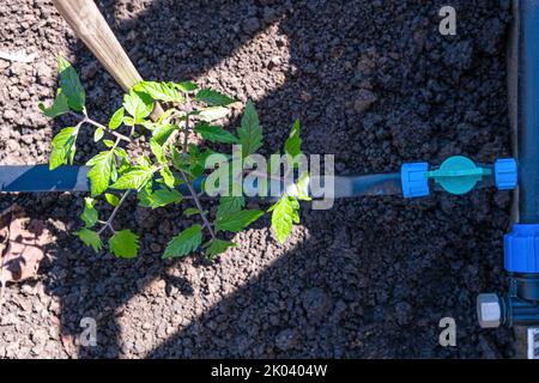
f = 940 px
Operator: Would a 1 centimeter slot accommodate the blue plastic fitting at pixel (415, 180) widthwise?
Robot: no
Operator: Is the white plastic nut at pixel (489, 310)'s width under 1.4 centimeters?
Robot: no
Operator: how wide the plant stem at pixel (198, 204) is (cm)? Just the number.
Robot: 0.3
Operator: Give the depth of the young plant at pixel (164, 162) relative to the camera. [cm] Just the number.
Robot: 78.4
